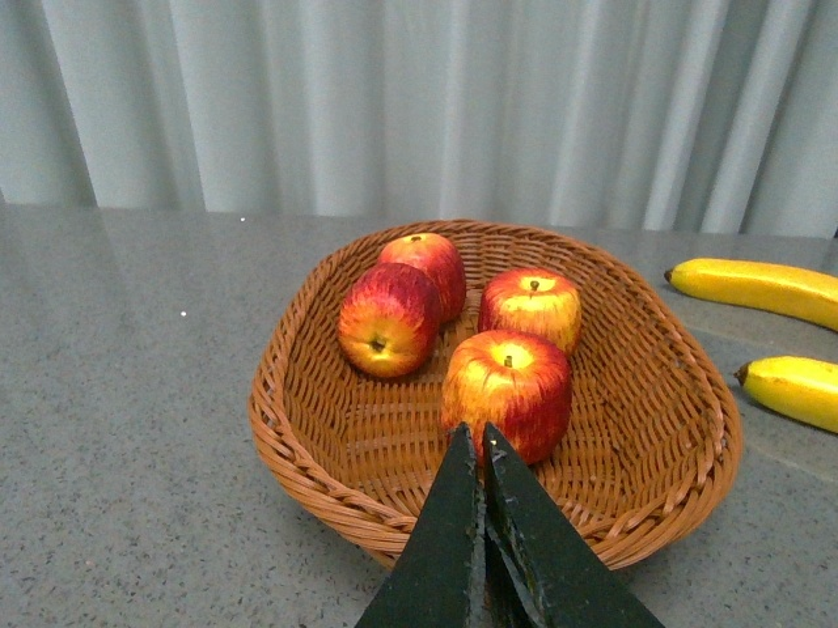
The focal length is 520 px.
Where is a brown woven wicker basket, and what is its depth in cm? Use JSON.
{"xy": [644, 463], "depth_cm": 26.7}
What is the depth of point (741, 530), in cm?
26.3
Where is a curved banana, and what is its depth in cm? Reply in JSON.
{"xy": [801, 293], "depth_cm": 44.5}
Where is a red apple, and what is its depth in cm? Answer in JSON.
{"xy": [428, 251], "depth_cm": 37.7}
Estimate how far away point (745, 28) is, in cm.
56.5
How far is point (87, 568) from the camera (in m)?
0.240
